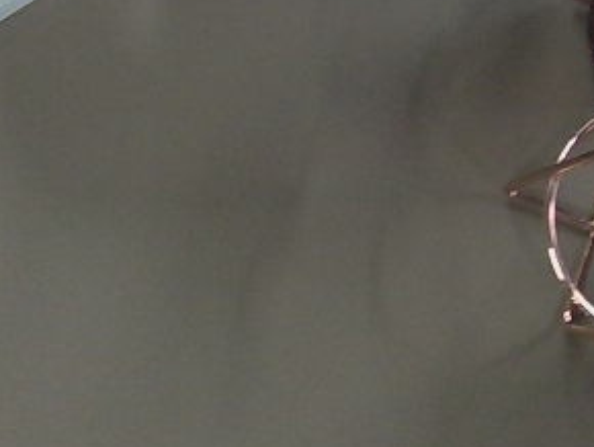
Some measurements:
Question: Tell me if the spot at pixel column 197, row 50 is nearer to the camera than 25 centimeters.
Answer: Nope.

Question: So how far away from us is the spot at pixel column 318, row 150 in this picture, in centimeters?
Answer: About 35.9 centimeters.

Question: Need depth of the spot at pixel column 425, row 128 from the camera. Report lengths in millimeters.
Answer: About 370 millimeters.

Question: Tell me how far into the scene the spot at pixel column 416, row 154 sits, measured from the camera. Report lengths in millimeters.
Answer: About 368 millimeters.

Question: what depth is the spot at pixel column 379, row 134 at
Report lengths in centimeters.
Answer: About 36.5 centimeters.

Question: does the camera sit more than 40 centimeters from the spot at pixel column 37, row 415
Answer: Nope.

